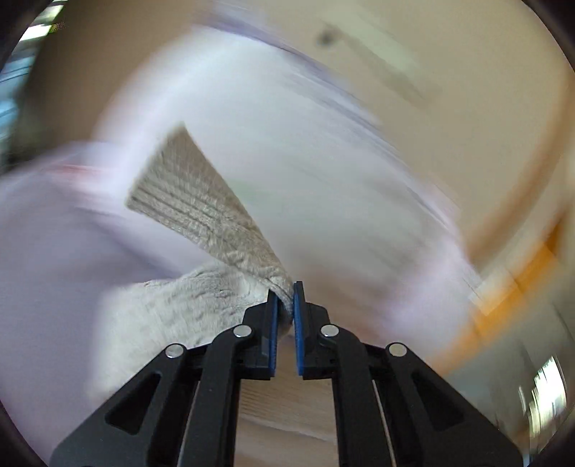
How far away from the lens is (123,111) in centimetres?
18.4

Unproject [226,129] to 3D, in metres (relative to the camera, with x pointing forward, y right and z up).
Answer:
(0.206, -0.063, 0.111)

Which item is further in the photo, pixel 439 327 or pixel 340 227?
pixel 439 327

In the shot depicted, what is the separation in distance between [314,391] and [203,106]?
0.419 meters

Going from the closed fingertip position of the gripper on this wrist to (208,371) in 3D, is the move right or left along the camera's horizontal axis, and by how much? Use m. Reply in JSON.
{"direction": "left", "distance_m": 0.023}

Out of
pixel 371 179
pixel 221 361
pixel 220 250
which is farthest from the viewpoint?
pixel 371 179

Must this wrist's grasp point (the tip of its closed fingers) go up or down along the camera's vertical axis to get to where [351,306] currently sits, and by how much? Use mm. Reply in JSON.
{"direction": "down", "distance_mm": 91}

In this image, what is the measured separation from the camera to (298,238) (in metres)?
0.262

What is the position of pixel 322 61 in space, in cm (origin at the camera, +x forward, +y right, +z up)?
(28.5, 6.1, 29.2)

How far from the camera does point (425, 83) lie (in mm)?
306

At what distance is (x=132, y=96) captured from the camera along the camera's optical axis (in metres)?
0.183

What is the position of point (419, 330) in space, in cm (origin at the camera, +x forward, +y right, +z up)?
(43.0, 32.4, -23.3)

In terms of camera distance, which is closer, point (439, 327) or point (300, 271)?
point (300, 271)

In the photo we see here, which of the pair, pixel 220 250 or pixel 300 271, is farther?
pixel 300 271

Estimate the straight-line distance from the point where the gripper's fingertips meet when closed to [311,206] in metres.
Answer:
0.146

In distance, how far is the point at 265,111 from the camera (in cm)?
21.6

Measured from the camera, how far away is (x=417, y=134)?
36.5 cm

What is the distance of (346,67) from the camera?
29.1cm

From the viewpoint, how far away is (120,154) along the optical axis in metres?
0.189

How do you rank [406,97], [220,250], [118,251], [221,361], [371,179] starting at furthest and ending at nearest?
[406,97], [371,179], [118,251], [220,250], [221,361]

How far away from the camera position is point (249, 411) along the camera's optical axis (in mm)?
196

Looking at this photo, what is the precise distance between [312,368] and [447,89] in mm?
565

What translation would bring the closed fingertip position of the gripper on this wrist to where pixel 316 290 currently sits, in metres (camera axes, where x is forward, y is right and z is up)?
(0.176, 0.042, -0.044)

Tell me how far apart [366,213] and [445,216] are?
0.346m

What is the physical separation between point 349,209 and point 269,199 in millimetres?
107

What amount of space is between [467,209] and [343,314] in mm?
486

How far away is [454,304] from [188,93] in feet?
2.336
